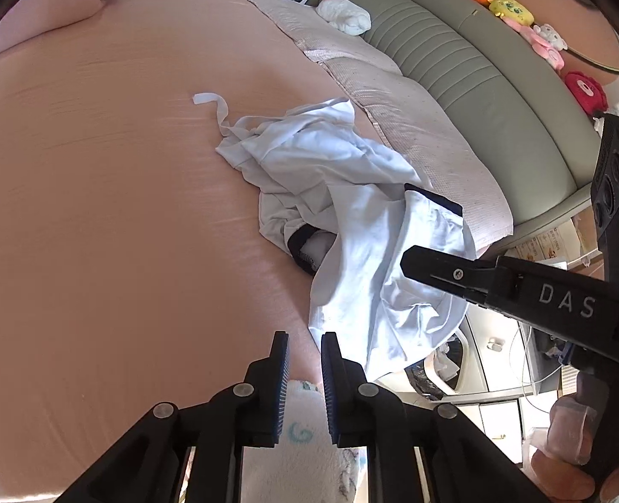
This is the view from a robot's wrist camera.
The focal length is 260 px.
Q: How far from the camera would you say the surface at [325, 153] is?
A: 303 mm
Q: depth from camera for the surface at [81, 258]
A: 173 mm
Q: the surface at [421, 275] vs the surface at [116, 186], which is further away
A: the surface at [116, 186]
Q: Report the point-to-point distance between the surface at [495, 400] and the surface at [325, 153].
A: 970 mm
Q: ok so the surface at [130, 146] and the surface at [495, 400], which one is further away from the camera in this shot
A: the surface at [495, 400]
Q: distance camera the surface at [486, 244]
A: 567 mm
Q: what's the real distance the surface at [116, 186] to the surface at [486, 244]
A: 756 mm
